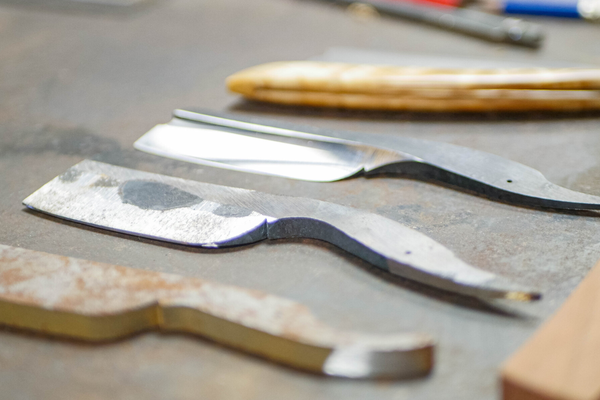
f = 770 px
Between the tan wooden handle blank at (436, 78) and the metal hand tool at (251, 223), which is at greater depth?
The tan wooden handle blank.
Along whichever side is longest, how long is the metal hand tool at (251, 223)?
Around 13.3 cm.
